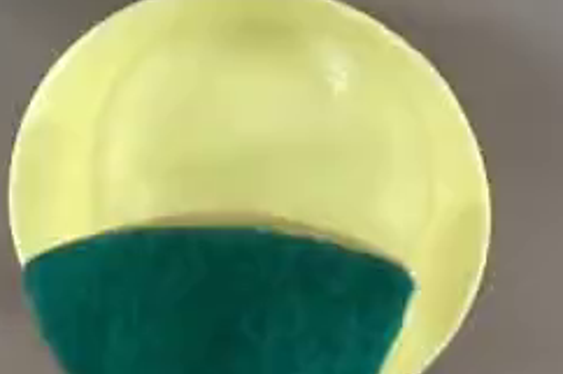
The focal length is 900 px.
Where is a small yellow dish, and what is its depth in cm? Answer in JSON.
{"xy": [250, 117], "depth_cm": 24.9}
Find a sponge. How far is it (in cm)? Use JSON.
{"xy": [217, 349], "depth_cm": 12.8}
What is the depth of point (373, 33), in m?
0.20
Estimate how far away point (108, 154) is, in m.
0.25
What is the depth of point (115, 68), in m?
0.23
